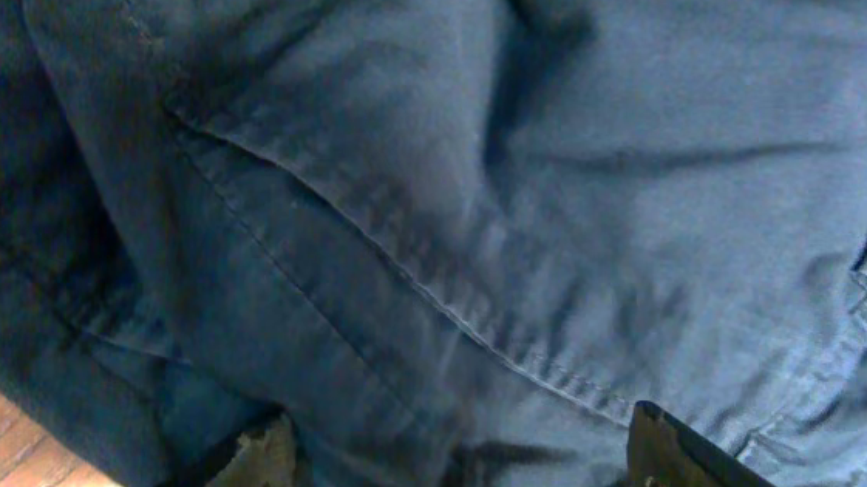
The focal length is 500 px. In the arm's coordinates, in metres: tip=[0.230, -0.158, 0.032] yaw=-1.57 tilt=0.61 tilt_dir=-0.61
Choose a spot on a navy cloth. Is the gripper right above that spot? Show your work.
Navy cloth: pixel (478, 235)
Spot straight below the gripper: (435, 430)
Error right in the picture ~ 0.009 m
Error up in the picture ~ 0.041 m
Picture right, in the arm's axes = (cos(yaw), sin(yaw)) = (cos(-1.57), sin(-1.57)) = (0.001, -1.000)
Picture up, in the arm's axes = (-sin(yaw), cos(yaw)) = (1.000, 0.001)
Move = error right * picture right + error up * picture up = 0.009 * (0.001, -1.000) + 0.041 * (1.000, 0.001) = (0.041, -0.009) m
Target = tip + move = (0.230, -0.158) + (0.041, -0.009) = (0.271, -0.167) m
Length of the move = sqrt(0.041**2 + (-0.009)**2) = 0.042 m
Lined up (within 0.02 m)? 0.042 >= 0.02, so no
